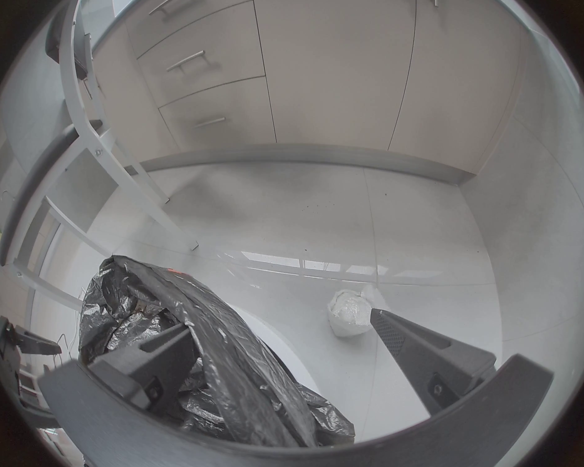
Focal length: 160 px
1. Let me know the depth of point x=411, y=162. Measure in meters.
0.508 m
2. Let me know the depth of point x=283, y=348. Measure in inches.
4.1 in
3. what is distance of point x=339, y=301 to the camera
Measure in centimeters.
27.9 cm
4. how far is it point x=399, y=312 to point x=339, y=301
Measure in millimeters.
182 mm
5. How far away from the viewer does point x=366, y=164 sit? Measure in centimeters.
57.6 cm
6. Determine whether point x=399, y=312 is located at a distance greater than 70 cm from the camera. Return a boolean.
False
